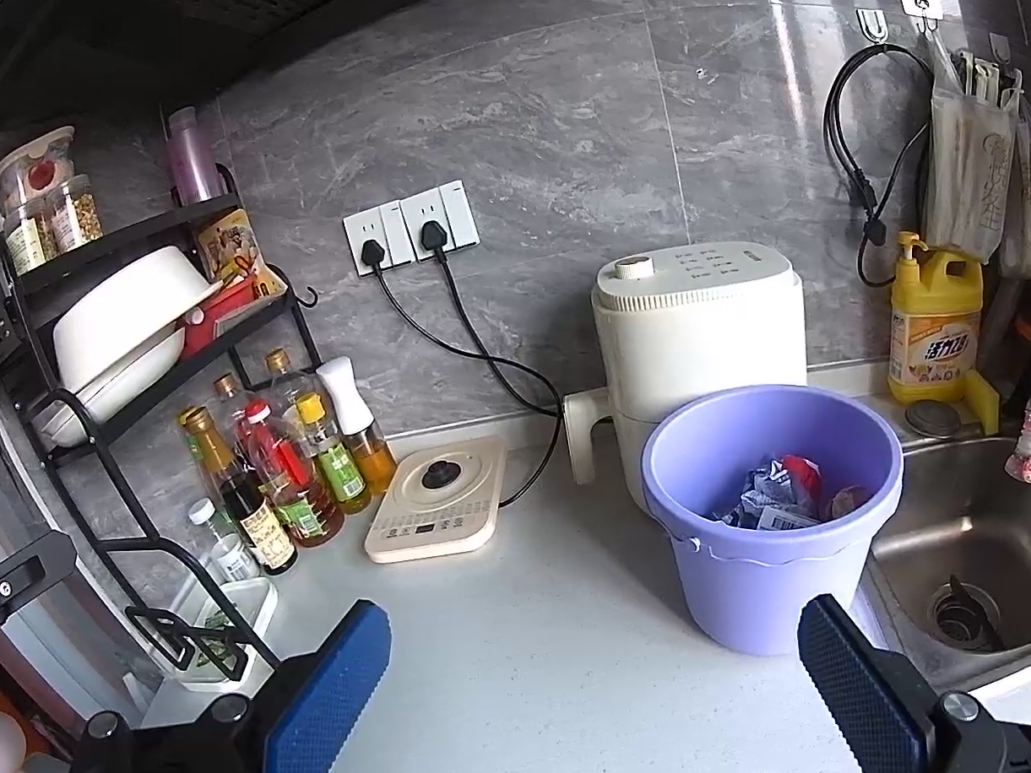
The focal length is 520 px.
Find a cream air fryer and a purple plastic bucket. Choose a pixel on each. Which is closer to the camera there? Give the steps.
Cream air fryer: pixel (697, 321), depth ≈ 42.1 cm
Purple plastic bucket: pixel (749, 583), depth ≈ 32.7 cm
Depths: 32.7 < 42.1
Closer: purple plastic bucket
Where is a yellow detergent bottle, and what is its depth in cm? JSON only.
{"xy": [936, 294], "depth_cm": 53.7}
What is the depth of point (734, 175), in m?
0.56
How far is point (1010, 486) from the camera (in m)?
0.56
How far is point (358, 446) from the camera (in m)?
0.69
